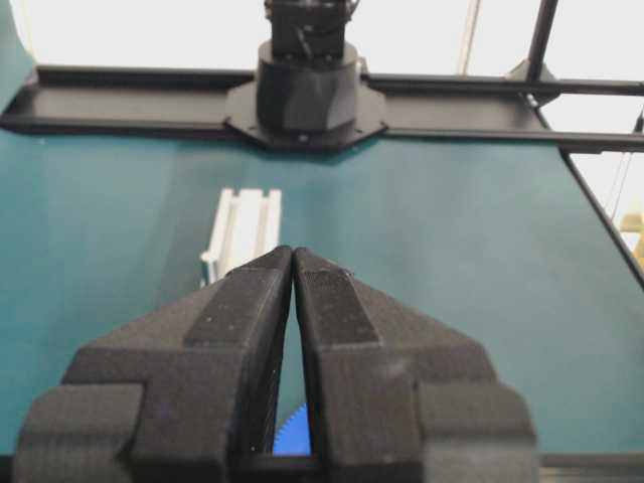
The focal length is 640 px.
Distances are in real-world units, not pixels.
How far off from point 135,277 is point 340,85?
0.326 metres

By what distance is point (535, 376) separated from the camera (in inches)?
17.54

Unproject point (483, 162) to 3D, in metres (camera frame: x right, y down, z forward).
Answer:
(0.200, -0.086, 0.738)

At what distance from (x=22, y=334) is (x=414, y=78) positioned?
24.65 inches

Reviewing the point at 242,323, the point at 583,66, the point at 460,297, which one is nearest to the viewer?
the point at 242,323

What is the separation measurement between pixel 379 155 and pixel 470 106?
0.610ft

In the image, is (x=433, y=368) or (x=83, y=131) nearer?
(x=433, y=368)

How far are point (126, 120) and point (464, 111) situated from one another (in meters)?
0.431

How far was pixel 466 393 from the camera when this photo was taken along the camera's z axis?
84 mm

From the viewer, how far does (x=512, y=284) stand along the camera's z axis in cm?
53.7

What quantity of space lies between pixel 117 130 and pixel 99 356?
0.731 m

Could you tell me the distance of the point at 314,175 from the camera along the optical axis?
0.701 metres

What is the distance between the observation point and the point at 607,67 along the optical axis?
138.2 cm

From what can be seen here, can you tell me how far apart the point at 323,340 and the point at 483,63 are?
4.361 feet

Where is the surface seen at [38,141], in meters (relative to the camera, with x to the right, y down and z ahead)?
(-0.328, -0.116, 0.772)

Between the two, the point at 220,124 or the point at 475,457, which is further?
the point at 220,124

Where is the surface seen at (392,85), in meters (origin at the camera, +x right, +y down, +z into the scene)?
(0.116, -0.213, 0.897)

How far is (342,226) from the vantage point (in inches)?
24.05

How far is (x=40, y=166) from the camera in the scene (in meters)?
0.714

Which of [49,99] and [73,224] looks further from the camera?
[49,99]

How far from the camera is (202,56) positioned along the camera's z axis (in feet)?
4.137

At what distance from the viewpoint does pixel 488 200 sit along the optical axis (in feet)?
2.166

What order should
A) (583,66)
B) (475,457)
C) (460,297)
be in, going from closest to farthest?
(475,457) → (460,297) → (583,66)
